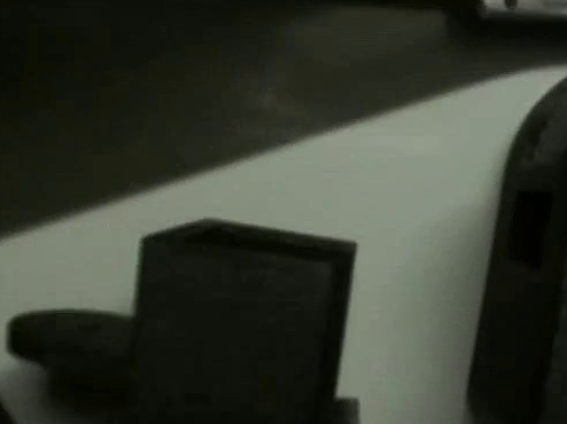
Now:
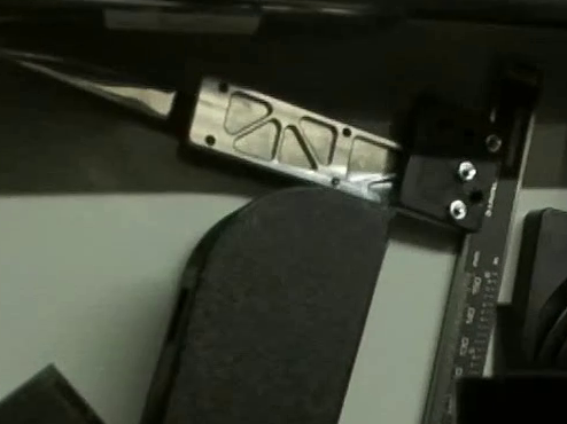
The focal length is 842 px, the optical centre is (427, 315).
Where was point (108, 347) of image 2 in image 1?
[437, 304]
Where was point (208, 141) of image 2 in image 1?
[508, 2]
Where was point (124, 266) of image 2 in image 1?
[430, 199]
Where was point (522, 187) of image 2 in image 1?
out of view
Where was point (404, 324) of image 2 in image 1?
out of view
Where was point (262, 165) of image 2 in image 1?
out of view
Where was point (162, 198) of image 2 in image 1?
[453, 98]
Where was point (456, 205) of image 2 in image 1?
out of view
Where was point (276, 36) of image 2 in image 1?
out of view
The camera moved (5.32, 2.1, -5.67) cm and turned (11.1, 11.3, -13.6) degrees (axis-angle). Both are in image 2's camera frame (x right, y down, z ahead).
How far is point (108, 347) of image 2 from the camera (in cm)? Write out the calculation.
Match in image 1: (437, 304)
Lens distortion: small
Without the rotation = (437, 304) rotated by (-11.1, -11.3, 13.6) degrees = (252, 452)
Parallax in x = 252 − 108 = 144 px
Pixels from centre = 252 − 427 = -175 px
Depth = (focal length × move right − pixels from centre × move ahead) ÷ parallax = (842 × 5.32 − (-175) × (-5.67)) ÷ 144 = (4479.44 − 992.25) ÷ 144 = 3487.19 ÷ 144 = 24.2 cm
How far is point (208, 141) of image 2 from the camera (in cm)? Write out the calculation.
Match in image 1: (508, 2)
Lens distortion: small
Without the rotation = (508, 2) rotated by (-11.1, -11.3, 13.6) degrees = (391, 184)
Parallax in x = 391 − 208 = 183 px
Pixels from centre = 391 − 427 = -36 px
Depth = (focal length × move right − pixels from centre × move ahead) ÷ parallax = (842 × 5.32 − (-36) × (-5.67)) ÷ 183 = (4479.44 − 204.12) ÷ 183 = 4275.32 ÷ 183 = 23.4 cm
